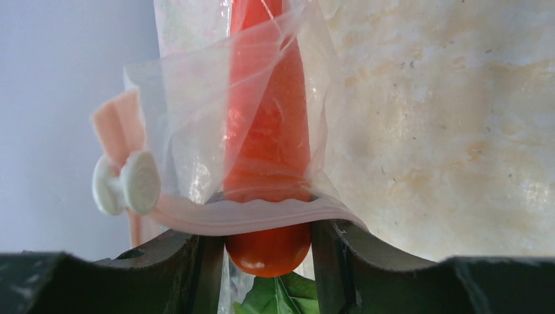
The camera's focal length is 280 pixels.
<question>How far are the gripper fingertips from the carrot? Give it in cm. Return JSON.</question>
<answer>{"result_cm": 3.5}</answer>
